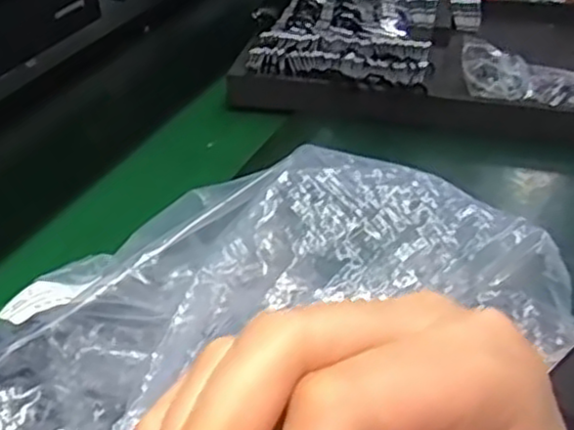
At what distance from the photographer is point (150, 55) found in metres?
1.029

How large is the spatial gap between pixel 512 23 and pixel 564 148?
0.253 meters

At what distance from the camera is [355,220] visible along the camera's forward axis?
32.9 cm

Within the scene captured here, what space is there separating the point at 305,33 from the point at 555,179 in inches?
12.31

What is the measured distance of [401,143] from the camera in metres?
0.749

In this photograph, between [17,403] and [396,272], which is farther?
[17,403]

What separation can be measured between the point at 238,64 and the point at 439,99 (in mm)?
210

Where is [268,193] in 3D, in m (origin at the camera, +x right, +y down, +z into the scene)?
(-0.009, -0.010, 0.339)

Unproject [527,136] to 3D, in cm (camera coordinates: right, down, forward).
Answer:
(23.6, -7.8, 73.0)

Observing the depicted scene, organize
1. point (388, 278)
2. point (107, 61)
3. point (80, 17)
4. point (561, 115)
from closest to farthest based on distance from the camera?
point (388, 278), point (561, 115), point (80, 17), point (107, 61)

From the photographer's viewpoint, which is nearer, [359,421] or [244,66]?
[359,421]

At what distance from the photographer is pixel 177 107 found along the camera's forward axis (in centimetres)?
106.4

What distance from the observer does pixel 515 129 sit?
729 mm

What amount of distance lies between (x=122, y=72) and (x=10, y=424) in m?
0.761

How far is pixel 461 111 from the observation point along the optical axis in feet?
2.401

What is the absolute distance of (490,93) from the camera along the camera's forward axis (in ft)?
2.393

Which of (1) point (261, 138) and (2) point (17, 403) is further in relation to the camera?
(1) point (261, 138)

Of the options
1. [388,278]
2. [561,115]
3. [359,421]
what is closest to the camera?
[359,421]

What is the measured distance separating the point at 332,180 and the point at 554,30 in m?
0.705

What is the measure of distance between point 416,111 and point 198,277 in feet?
1.459

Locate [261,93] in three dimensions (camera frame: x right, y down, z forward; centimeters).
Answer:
(-2.7, -12.9, 76.7)

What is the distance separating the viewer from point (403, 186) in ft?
1.124

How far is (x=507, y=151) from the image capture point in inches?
28.19
